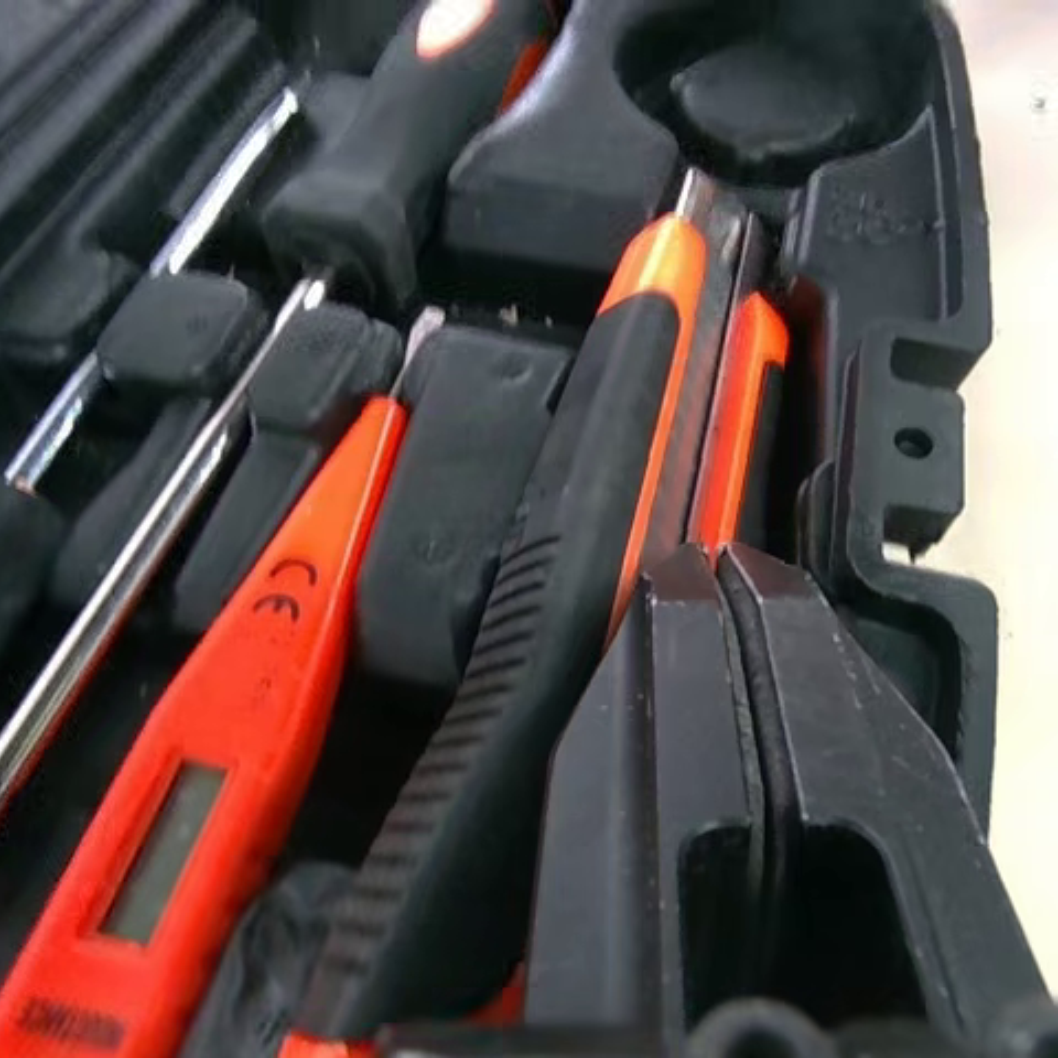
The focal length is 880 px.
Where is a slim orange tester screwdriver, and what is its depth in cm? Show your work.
Position in the image: (223, 752)
Edge pixels: (150, 712), (302, 795)
Span in pixels = √((302 - 150)² + (795 - 712)²) = 173 px
True span ≈ 1.9 cm
Depth = focal length × true span / span in pixels = 880 × 1.9 / 173 = 9.7 cm
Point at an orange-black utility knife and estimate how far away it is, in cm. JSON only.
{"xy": [600, 439], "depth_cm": 10.5}
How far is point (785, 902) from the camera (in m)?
0.06
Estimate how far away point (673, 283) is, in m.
0.12
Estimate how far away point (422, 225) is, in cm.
13.8
